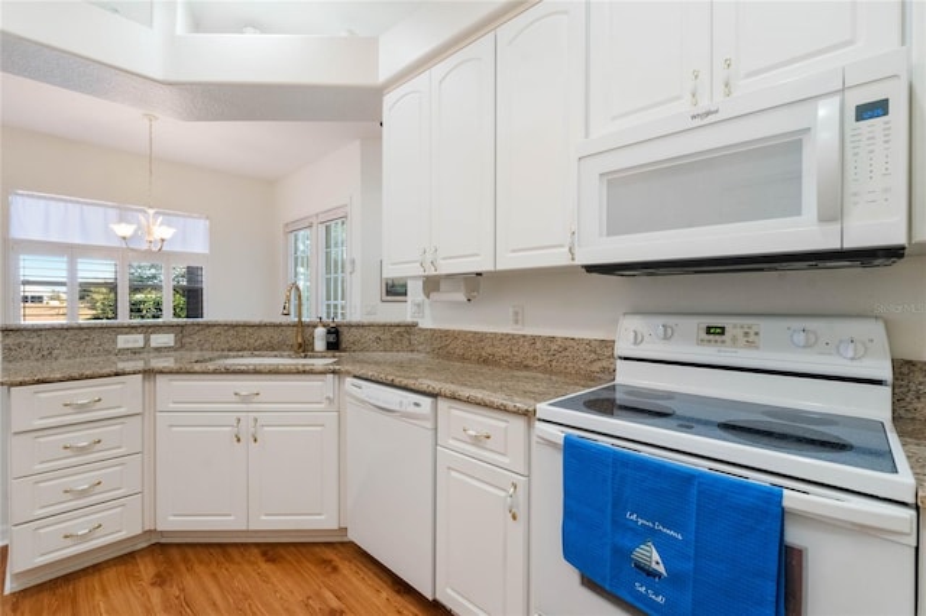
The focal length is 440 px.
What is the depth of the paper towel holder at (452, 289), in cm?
221.3
